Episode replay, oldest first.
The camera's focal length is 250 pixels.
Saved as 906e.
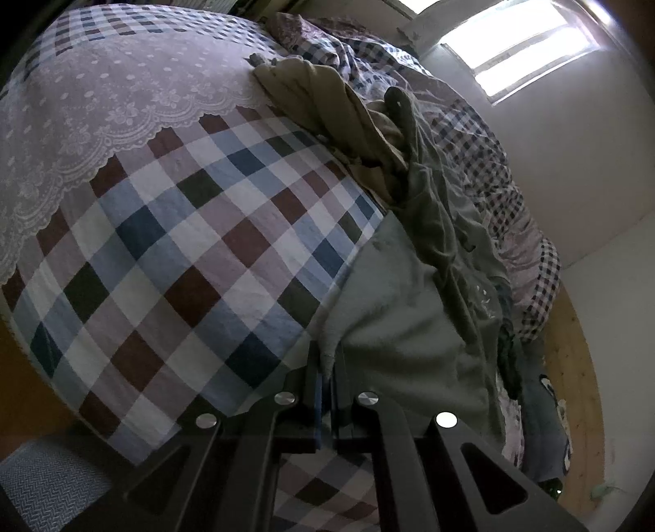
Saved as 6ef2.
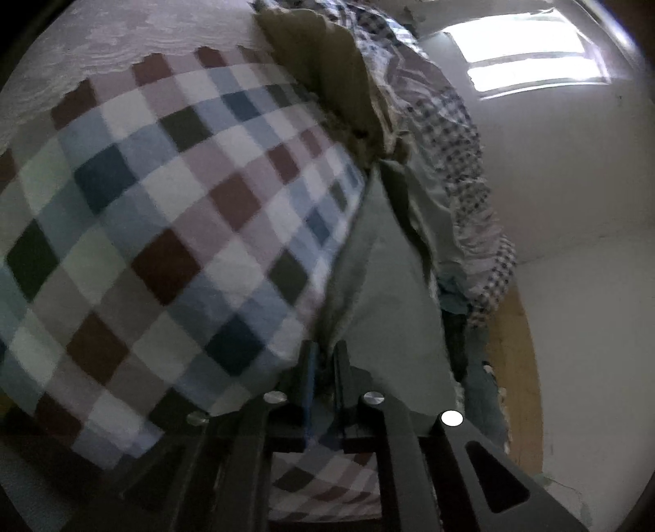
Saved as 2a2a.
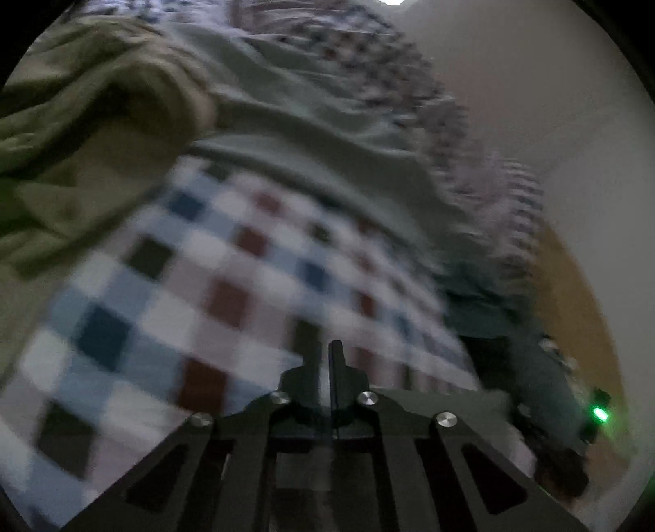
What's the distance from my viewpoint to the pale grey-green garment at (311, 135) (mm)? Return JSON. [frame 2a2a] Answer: {"estimate_mm": 243}
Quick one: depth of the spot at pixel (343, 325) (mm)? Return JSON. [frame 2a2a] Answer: {"estimate_mm": 175}
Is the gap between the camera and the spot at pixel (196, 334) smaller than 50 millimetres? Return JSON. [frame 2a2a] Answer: {"estimate": false}
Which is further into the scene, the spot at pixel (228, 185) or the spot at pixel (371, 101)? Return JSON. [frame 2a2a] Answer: {"estimate": "spot at pixel (371, 101)"}
